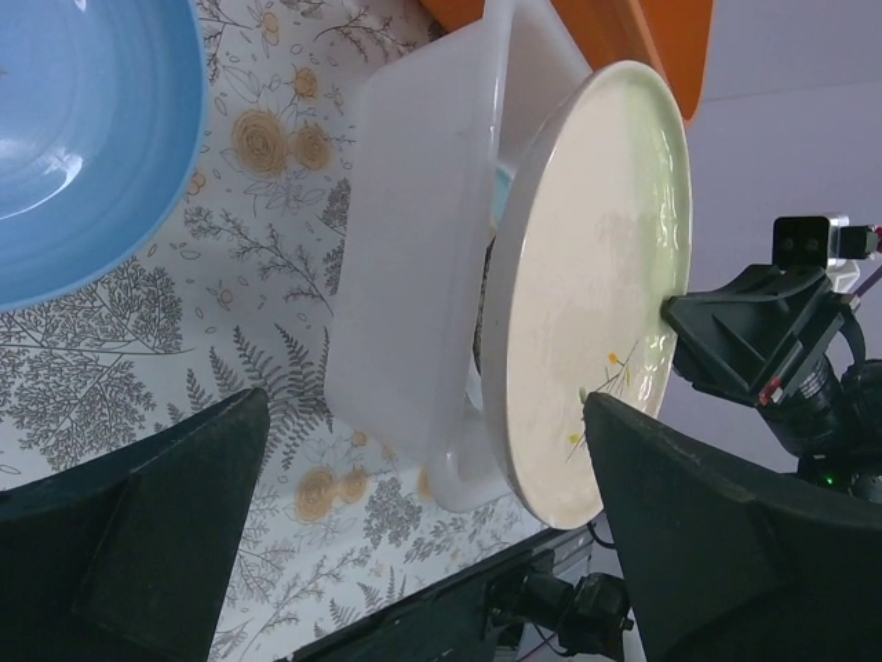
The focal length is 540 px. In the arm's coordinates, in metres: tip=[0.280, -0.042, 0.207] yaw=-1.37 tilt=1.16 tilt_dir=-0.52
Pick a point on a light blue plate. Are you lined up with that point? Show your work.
Light blue plate: pixel (102, 76)
Spot straight below the gripper: (96, 347)
Gap right in the picture ≈ 0.000 m
Gap up in the picture ≈ 0.120 m
Picture right, in the arm's axes = (cos(yaw), sin(yaw)) = (cos(-1.37), sin(-1.37)) = (0.199, -0.980)
Picture up, in the arm's axes = (-sin(yaw), cos(yaw)) = (0.980, 0.199)
Move = gap right × picture right + gap up × picture up = 0.000 × (0.199, -0.980) + 0.120 × (0.980, 0.199) = (0.118, 0.024) m
Target = tip + move = (0.280, -0.042) + (0.118, 0.024) = (0.398, -0.018) m
Distance to move = √(0.118² + 0.024²) = 0.120 m
Lined up (within 0.02 m)? 0.120 ≥ 0.02, so no
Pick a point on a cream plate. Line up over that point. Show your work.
Cream plate: pixel (593, 247)
Spot straight below the gripper: (96, 347)
Gap right in the picture ≈ 0.134 m
Gap up in the picture ≈ 0.048 m
Picture right, in the arm's axes = (cos(yaw), sin(yaw)) = (cos(-1.37), sin(-1.37)) = (0.199, -0.980)
Picture up, in the arm's axes = (-sin(yaw), cos(yaw)) = (0.980, 0.199)
Move = gap right × picture right + gap up × picture up = 0.134 × (0.199, -0.980) + 0.048 × (0.980, 0.199) = (0.074, -0.122) m
Target = tip + move = (0.280, -0.042) + (0.074, -0.122) = (0.354, -0.164) m
Distance to move = √(0.074² + (-0.122)²) = 0.143 m
Already lined up (within 0.02 m)? 0.143 ≥ 0.02, so no
